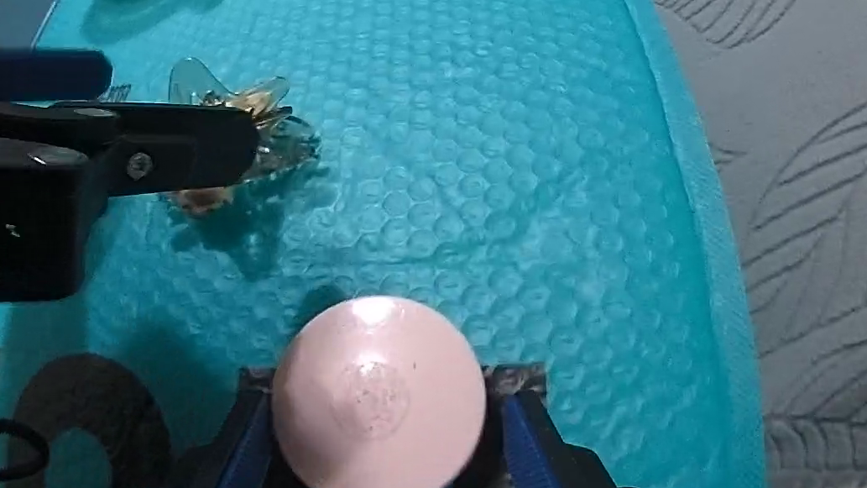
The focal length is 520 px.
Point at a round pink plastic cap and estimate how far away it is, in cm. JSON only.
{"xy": [378, 399], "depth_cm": 11.1}
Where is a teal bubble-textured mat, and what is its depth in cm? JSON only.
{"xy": [467, 42], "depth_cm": 17.3}
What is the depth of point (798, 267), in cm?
15.2
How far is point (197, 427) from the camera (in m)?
0.138
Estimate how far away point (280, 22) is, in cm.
19.8
